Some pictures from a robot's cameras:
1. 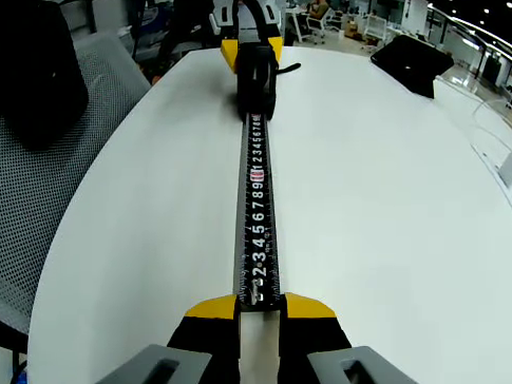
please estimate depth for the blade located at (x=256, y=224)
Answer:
15.2 cm.
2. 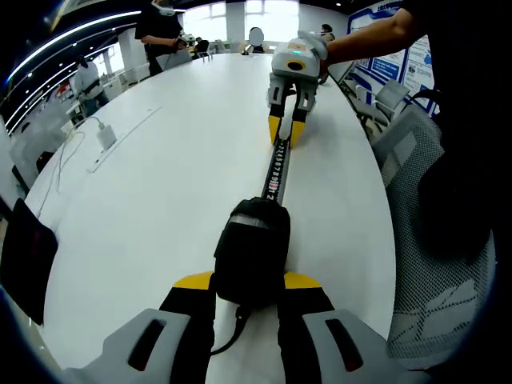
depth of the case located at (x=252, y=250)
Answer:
9.3 cm.
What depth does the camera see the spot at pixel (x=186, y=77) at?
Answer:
66.4 cm.
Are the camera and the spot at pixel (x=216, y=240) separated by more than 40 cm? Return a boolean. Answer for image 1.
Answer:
False
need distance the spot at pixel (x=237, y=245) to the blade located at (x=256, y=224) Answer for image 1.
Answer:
2.0 cm.
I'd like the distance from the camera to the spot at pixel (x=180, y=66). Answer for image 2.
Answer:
99.4 cm.
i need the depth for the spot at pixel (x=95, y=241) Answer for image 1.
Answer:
15.1 cm.
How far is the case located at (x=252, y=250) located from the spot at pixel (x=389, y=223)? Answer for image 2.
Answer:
24.6 cm.
